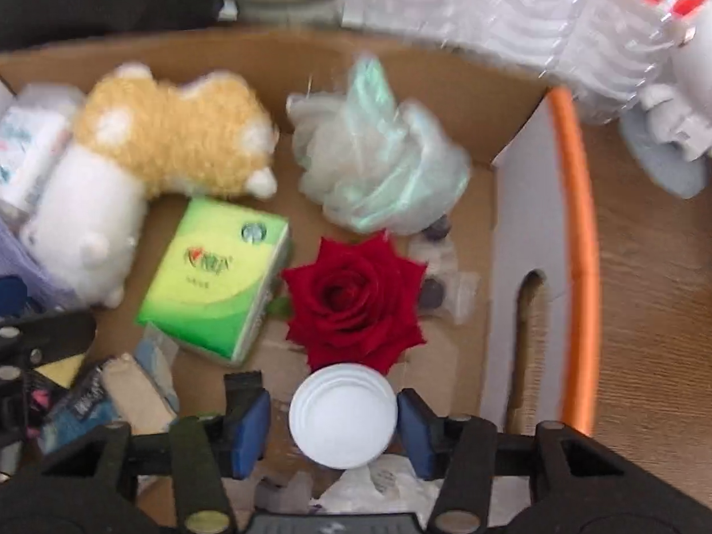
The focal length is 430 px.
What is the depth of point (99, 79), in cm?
18.2
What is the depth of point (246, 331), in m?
0.169
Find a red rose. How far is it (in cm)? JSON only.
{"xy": [353, 300], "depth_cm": 15.9}
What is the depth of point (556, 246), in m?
0.140
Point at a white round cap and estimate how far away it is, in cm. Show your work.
Position in the image: (343, 415)
Edge pixels: (342, 363), (342, 469)
Apparent size = 469 − 363 = 106 px
Physical size ≈ 3.7 cm
Depth = focal length × physical size / apparent size = 430 × 3.7 / 106 = 15.0 cm
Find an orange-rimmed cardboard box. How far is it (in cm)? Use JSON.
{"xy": [577, 228], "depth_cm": 12.7}
